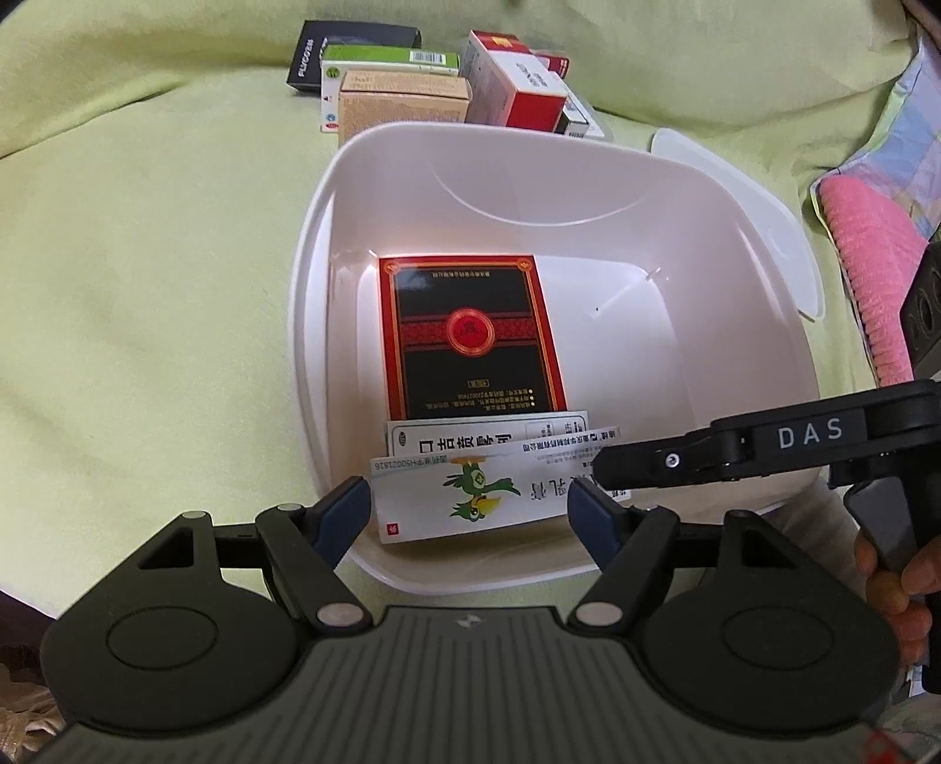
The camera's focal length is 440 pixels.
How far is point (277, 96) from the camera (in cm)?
37.7
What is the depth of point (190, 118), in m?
0.35
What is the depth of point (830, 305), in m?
0.44
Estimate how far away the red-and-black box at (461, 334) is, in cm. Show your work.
Actual size ≈ 11.1 cm
Opposite edges: (382, 339), (550, 330)
Size in pixels = √((550 − 382)² + (339 − 330)²) = 168 px
Distance from the camera = focal length × actual size ÷ size in pixels = 440 × 11.1 ÷ 168 = 29.1 cm
